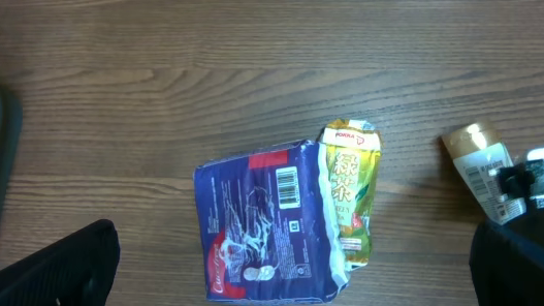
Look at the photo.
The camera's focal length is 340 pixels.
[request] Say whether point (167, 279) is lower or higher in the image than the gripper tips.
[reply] lower
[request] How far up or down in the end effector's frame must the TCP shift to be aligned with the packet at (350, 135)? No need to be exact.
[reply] down 9 cm
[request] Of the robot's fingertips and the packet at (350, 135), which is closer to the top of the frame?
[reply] the packet at (350, 135)
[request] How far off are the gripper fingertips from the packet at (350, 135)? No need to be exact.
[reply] 24 cm
